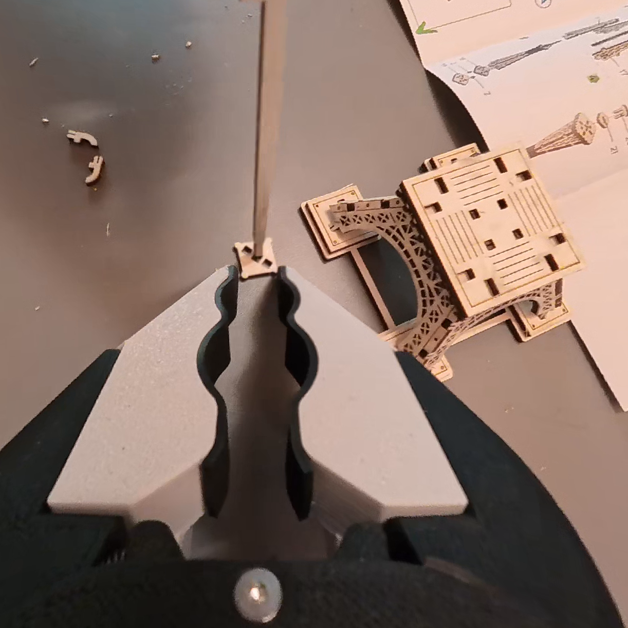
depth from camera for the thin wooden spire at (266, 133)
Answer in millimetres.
92

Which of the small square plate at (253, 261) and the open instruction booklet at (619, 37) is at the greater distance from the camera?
open instruction booklet

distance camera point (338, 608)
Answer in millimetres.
50

